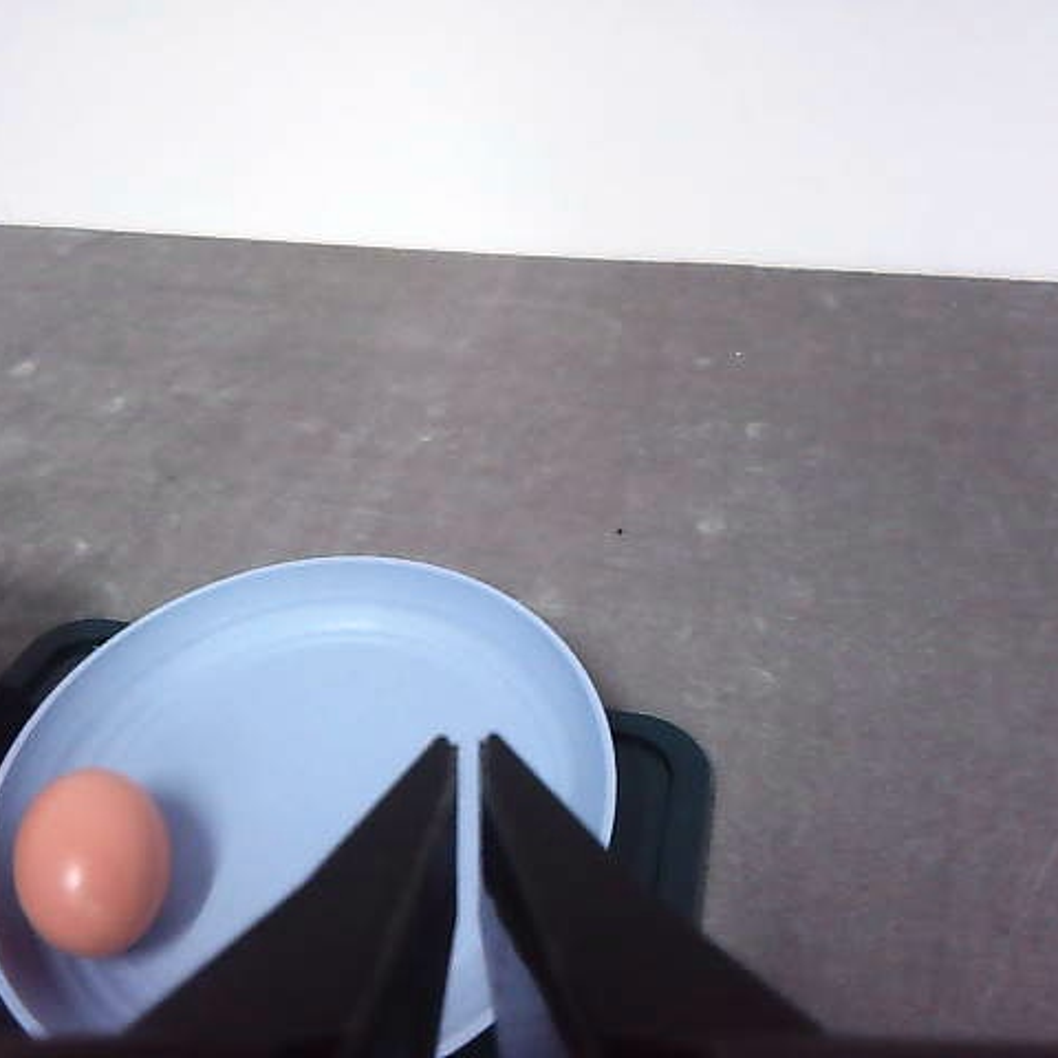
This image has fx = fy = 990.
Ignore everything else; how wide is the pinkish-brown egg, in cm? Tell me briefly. Probably around 4.3 cm.
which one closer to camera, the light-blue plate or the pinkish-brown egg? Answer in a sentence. The pinkish-brown egg is nearer.
